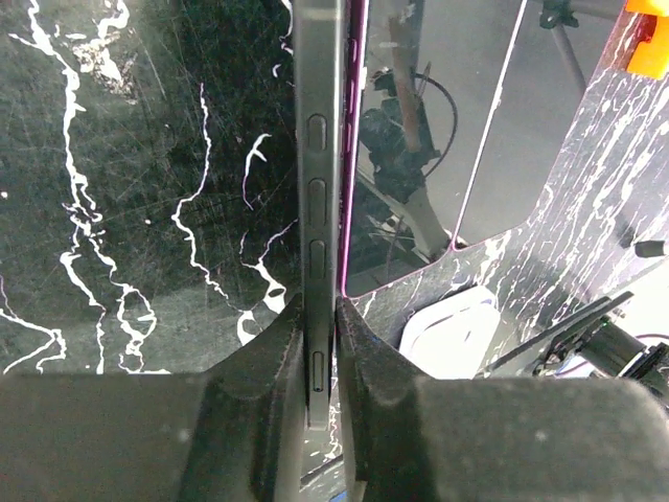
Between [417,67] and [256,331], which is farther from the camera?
[256,331]

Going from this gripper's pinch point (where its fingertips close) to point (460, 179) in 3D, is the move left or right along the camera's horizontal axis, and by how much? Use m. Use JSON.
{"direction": "right", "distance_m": 0.065}

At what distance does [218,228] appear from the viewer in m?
0.143

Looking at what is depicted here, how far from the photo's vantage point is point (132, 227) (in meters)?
0.125

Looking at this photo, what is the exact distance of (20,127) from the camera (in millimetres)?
96

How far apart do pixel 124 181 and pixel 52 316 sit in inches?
1.98

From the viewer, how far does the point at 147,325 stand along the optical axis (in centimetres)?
14.9

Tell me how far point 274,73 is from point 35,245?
0.084 meters

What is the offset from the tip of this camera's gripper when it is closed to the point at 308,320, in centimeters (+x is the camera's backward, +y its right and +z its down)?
(5.0, -0.2, -0.2)

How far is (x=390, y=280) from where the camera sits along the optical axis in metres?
0.209

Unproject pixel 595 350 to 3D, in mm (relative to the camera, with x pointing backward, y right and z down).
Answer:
(-537, 356, 128)

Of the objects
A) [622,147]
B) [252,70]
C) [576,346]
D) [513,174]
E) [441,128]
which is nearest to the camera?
[252,70]

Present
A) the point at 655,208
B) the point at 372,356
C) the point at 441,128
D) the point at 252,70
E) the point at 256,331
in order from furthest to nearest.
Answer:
the point at 655,208, the point at 256,331, the point at 441,128, the point at 252,70, the point at 372,356

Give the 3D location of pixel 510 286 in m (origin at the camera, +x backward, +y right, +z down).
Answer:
(-0.319, 0.144, 0.025)

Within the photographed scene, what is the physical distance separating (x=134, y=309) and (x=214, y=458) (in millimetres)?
119

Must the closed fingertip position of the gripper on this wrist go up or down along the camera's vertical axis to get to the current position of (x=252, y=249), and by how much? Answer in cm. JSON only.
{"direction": "up", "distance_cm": 2.0}

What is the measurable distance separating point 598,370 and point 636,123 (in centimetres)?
40.3

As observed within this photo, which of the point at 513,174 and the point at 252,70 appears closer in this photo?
the point at 252,70

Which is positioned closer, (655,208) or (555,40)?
(555,40)

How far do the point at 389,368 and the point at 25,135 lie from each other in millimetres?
101

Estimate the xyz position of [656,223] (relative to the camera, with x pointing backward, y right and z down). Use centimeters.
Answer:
(-45.4, 37.1, -3.5)

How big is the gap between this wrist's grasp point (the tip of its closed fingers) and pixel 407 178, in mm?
64

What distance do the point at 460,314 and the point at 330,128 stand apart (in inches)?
8.71

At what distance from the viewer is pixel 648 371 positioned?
48.5 cm

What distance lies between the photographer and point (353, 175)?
152 mm

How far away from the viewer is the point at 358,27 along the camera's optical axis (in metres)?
0.121

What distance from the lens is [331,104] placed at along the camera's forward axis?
6.6 cm
